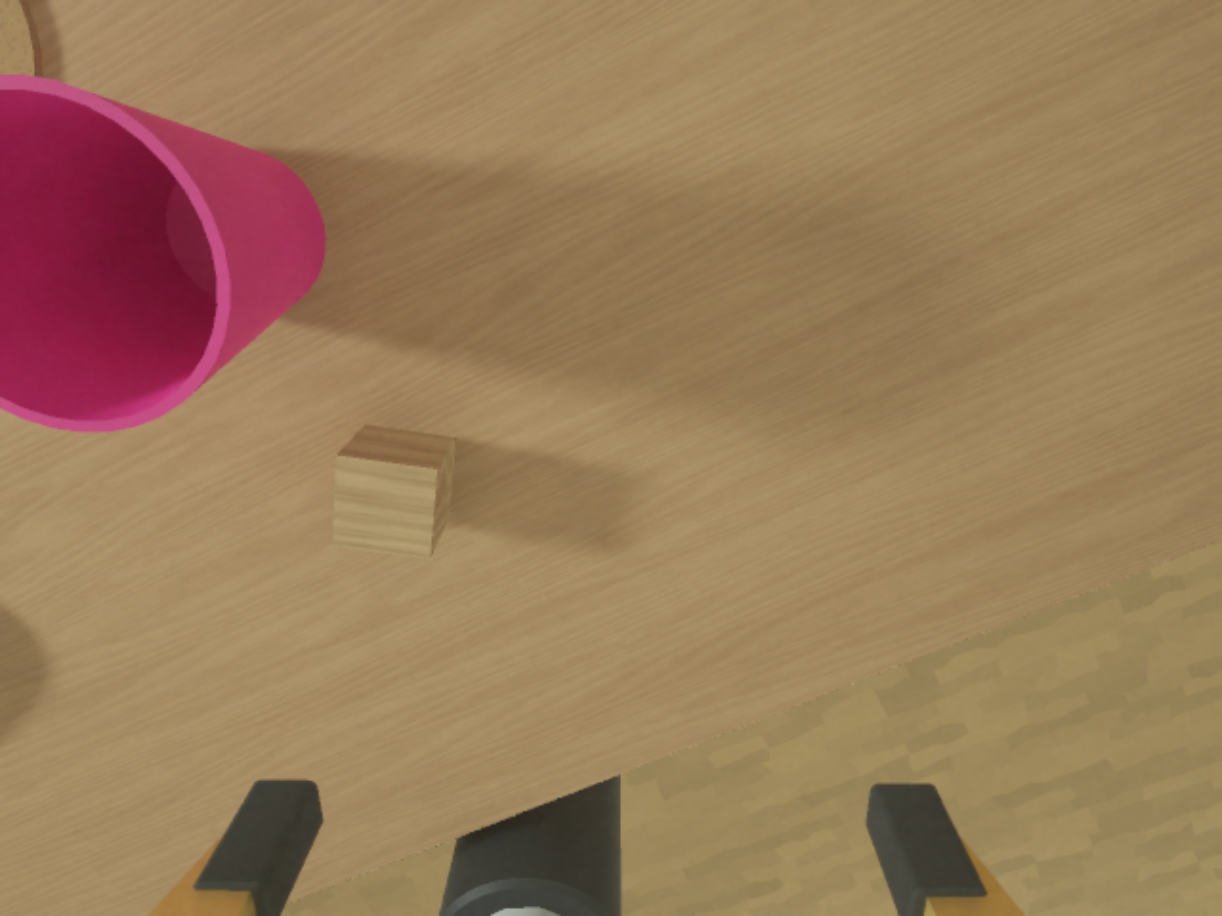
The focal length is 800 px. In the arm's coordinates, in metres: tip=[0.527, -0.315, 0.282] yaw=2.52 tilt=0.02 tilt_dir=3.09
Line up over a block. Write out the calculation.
Block: pixel (392, 491)
Going straight down, the gripper lands at: (605, 414)
Gap right in the picture: about -0.074 m
Gap up in the picture: about -0.016 m
Picture right, in the arm's axes = (cos(yaw), sin(yaw)) = (cos(2.52), sin(2.52)) = (-0.813, 0.582)
Picture up, in the arm's axes = (-sin(yaw), cos(yaw)) = (-0.582, -0.813)
Move = gap right * picture right + gap up * picture up = -0.074 * (-0.813, 0.582) + (-0.016) * (-0.582, -0.813) = (0.069, -0.030) m
New position = tip + move = (0.527, -0.315) + (0.069, -0.030) = (0.596, -0.345) m
Distance to move = sqrt(0.069^2 + (-0.030)^2) = 0.075 m
Already lined up (within 0.02 m)? 0.075 >= 0.02, so no
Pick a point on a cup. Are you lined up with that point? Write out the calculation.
Cup: pixel (134, 256)
Going straight down, the gripper lands at: (605, 414)
Gap right in the picture: about -0.155 m
Gap up in the picture: about 0.064 m
Picture right, in the arm's axes = (cos(yaw), sin(yaw)) = (cos(2.52), sin(2.52)) = (-0.813, 0.582)
Picture up, in the arm's axes = (-sin(yaw), cos(yaw)) = (-0.582, -0.813)
Move = gap right * picture right + gap up * picture up = -0.155 * (-0.813, 0.582) + 0.064 * (-0.582, -0.813) = (0.089, -0.142) m
New position = tip + move = (0.527, -0.315) + (0.089, -0.142) = (0.616, -0.457) m
Distance to move = sqrt(0.089^2 + (-0.142)^2) = 0.168 m
Lined up (within 0.02 m)? 0.168 >= 0.02, so no
